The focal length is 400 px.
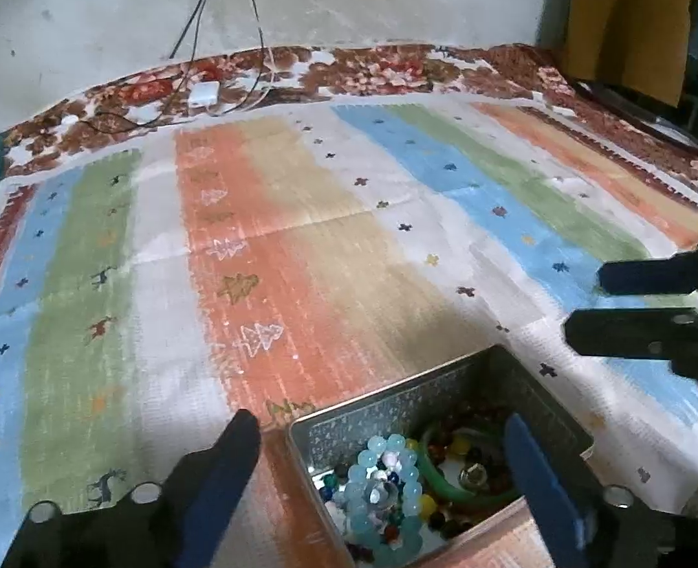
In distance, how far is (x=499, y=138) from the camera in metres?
0.702

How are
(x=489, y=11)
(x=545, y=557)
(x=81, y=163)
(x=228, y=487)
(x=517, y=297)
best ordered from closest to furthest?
(x=228, y=487)
(x=545, y=557)
(x=517, y=297)
(x=81, y=163)
(x=489, y=11)

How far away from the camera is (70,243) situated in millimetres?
424

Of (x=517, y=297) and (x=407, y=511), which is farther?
(x=517, y=297)

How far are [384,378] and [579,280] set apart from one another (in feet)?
0.824

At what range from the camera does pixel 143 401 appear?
10.28 inches

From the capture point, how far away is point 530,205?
0.501 meters

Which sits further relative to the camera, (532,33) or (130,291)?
(532,33)

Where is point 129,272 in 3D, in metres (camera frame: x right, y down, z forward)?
(-0.233, -0.015, 0.376)

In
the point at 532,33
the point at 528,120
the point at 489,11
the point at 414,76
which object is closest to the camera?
the point at 528,120

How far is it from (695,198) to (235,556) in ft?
3.143

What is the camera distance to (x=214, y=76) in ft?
2.909

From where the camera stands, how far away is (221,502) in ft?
0.267

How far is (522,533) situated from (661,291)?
0.162 metres

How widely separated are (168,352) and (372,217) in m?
0.267

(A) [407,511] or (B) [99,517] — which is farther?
(A) [407,511]

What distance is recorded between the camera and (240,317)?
0.333 m

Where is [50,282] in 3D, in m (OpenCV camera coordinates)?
(-0.348, -0.010, 0.367)

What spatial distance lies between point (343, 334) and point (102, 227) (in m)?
0.364

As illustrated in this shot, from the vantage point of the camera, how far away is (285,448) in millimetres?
243

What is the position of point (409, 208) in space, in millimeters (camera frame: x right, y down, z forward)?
(71, -91, 470)

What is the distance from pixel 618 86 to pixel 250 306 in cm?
136.1

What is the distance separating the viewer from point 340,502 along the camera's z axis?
208 mm
